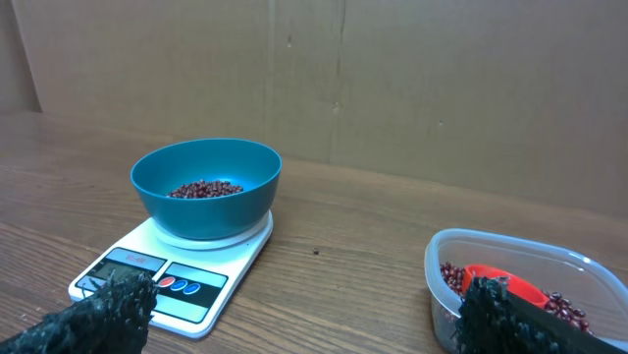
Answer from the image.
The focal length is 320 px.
Input: side-to-side offset of the bright blue bowl @ (240, 161) from fingertips
Reply in plain English.
Output: Around 10.1 cm left.
Input: By how much, and which way, is the white scale @ (197, 268) off to the side of the gripper? Reply in plain English.
Output: About 11.9 cm left, I think.
Input: What is the forward (approach-axis) distance from the jaw tips to the white scale @ (197, 268)? Reply in plain English.
Output: The white scale @ (197, 268) is 18.7 cm ahead.
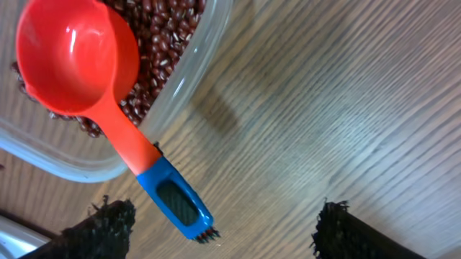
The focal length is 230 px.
Input: side-to-side offset of the red scoop @ (77, 46) from fingertips
Reply in plain English.
Output: Around 9.2 cm left.
Input: What is the forward (approach-axis) distance from the jaw tips to the red scoop @ (77, 46)? Reply in plain English.
Output: The red scoop @ (77, 46) is 7.7 cm ahead.
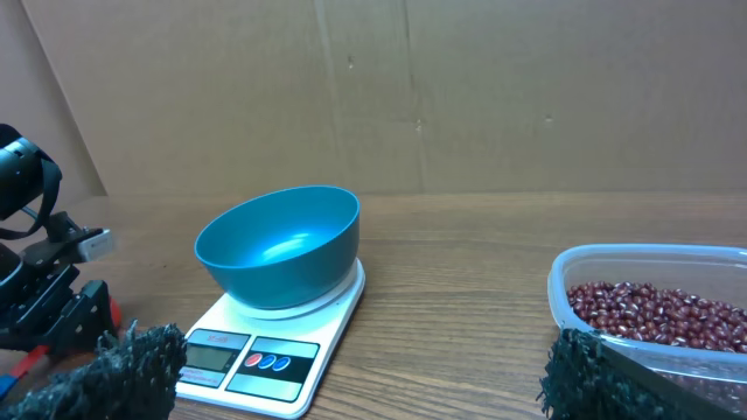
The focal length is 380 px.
Input: side-to-side offset of the blue bowl @ (276, 250) from fingertips
Reply in plain English.
Output: Around 11.7 cm left.
Input: What is the forward (approach-axis) distance from the jaw tips to the white scale @ (260, 350)? Reply in plain English.
Output: The white scale @ (260, 350) is 18.3 cm ahead.
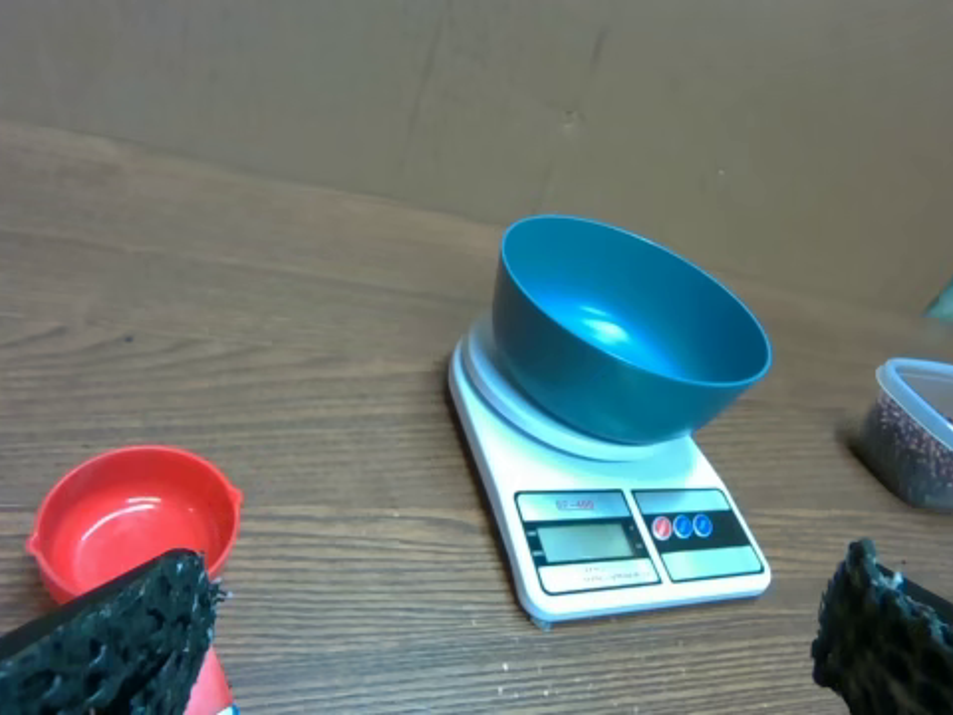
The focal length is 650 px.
Input: side-to-side offset of the white scale @ (626, 535) from fingertips
Reply in plain English.
Output: Around 5.0 cm right.
Input: What is the forward (approach-axis) distance from the jaw tips to the white scale @ (626, 535)? Reply in plain English.
Output: The white scale @ (626, 535) is 18.8 cm ahead.
